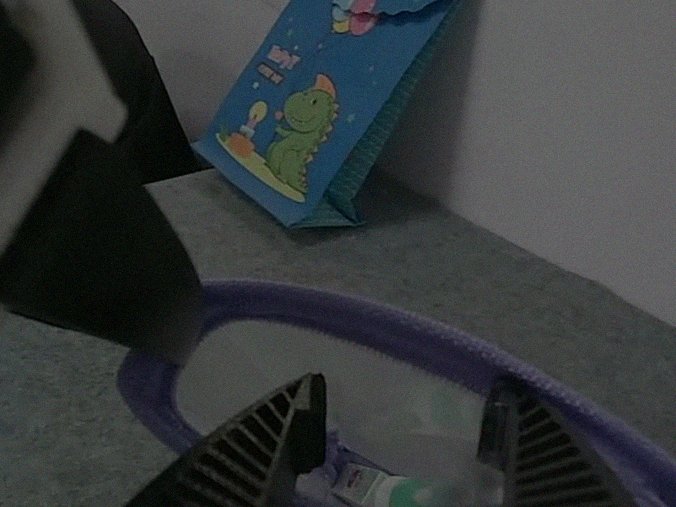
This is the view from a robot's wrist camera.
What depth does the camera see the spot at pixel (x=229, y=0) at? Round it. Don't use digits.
Thirty-three inches.
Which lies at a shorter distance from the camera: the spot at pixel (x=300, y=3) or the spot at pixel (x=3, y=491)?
The spot at pixel (x=3, y=491).
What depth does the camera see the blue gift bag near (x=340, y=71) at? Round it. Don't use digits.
Twenty-one inches.
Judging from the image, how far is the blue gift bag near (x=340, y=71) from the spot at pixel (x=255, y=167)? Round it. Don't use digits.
Five inches.
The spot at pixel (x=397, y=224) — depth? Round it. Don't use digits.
Twenty-two inches.
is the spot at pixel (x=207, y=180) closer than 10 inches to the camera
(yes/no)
No.
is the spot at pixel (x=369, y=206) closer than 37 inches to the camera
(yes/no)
Yes.
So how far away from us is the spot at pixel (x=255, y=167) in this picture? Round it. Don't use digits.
Twenty-three inches.
